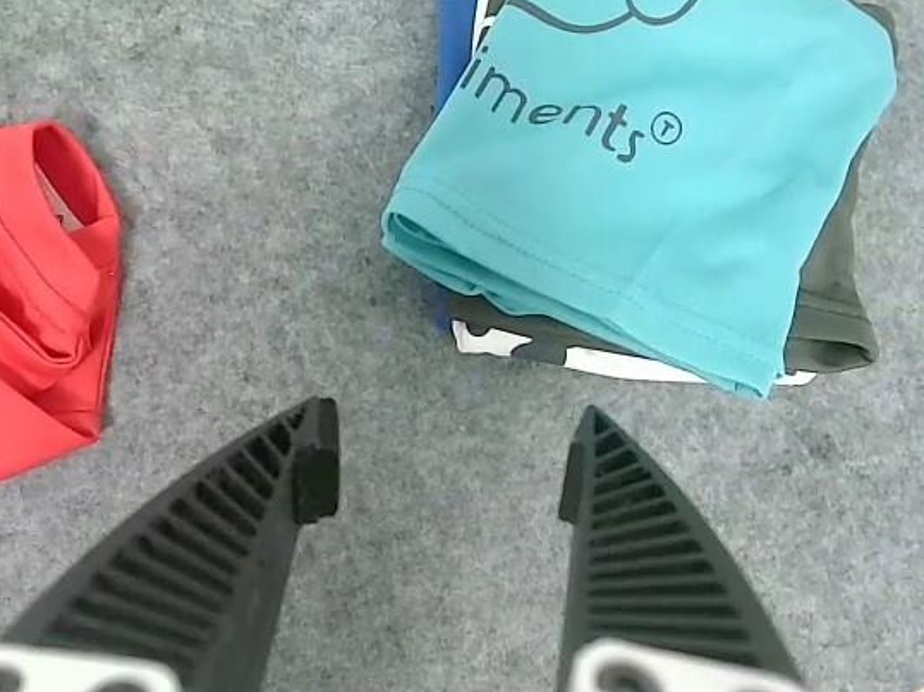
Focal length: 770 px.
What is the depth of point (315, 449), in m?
0.120
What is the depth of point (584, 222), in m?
0.261
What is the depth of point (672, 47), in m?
0.282
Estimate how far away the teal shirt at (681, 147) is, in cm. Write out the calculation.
Real span ≈ 13.2 cm
Edges: (475, 62), (829, 209)
Span in the image = √((829 − 475)² + (209 − 62)²) = 383 px
Depth = focal length × real span ÷ span in the image = 770 × 13.2 ÷ 383 = 26.5 cm
